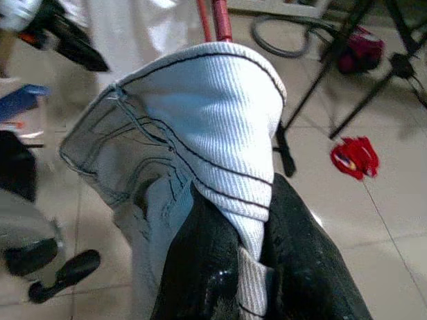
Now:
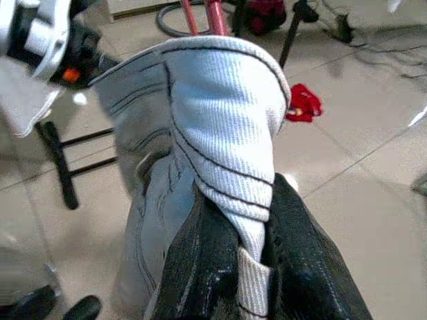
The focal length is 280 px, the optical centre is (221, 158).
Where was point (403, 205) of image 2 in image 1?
[424, 306]
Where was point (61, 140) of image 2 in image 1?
hidden
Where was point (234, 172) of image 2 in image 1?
moved
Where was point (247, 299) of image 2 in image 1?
moved
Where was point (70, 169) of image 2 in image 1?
hidden
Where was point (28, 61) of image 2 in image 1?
moved
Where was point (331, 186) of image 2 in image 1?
[354, 253]
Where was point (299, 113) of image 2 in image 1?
[352, 167]
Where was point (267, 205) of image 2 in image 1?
on the gripper
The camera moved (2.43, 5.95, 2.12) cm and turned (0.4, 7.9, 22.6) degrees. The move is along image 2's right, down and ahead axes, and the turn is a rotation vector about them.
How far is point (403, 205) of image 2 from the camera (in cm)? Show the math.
In image 1: (424, 306)
Lens distortion: small
With the camera's turn undone = (424, 306) rotated by (-0.4, -7.9, -22.6) degrees = (408, 220)
Parallax in y = 220 − 205 = 15 px
Pixels from centre = 220 − 158 = 62 px
Depth = (focal length × move down − pixels from centre × move ahead) ÷ parallax = (280 × 5.95 − 62 × 2.12) ÷ 15 = (1666 − 131.44) ÷ 15 = 1534.56 ÷ 15 = 102.3 cm
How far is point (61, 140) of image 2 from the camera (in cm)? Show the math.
In image 1: hidden, so can't triangulate
Depth ≈ 108.7 cm
